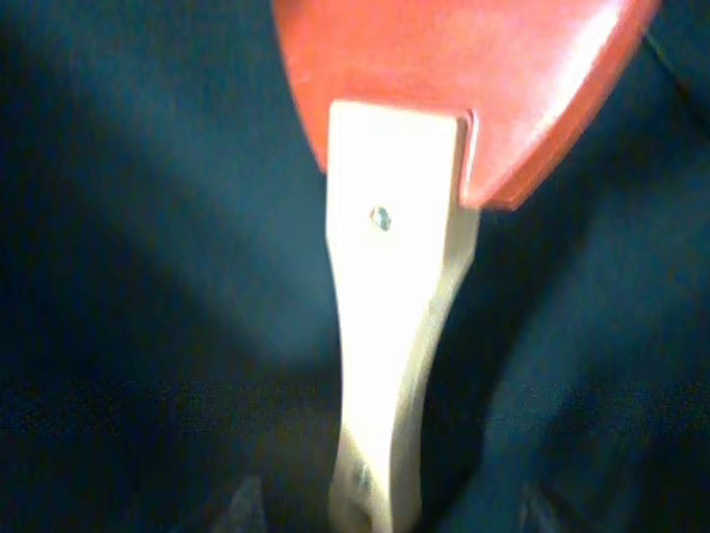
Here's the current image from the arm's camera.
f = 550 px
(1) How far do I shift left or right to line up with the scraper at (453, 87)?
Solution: right 13 millimeters
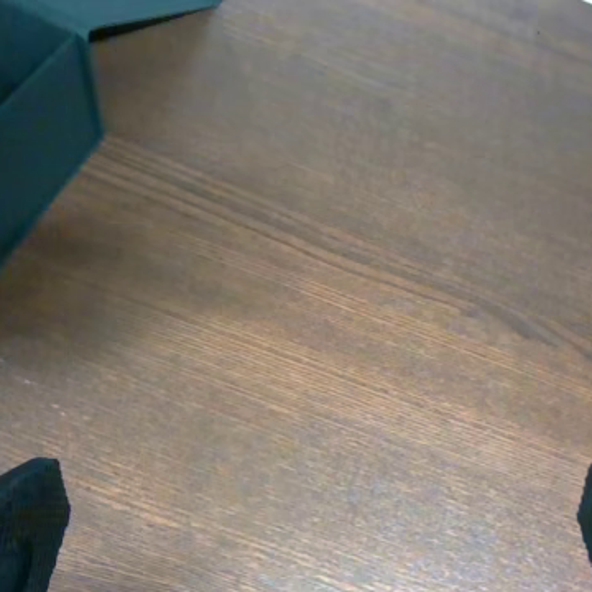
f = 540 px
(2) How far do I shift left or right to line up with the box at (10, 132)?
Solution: left 159 millimeters
